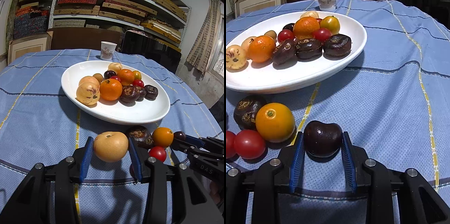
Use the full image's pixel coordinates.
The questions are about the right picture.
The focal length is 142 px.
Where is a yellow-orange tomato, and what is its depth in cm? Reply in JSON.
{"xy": [275, 122], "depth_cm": 11.0}
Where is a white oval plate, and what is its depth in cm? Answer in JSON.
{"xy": [267, 79], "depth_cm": 18.1}
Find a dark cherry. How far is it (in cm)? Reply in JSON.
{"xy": [322, 139], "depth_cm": 10.8}
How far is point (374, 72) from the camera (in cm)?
18.6
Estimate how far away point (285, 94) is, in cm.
17.0
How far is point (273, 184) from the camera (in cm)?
6.1
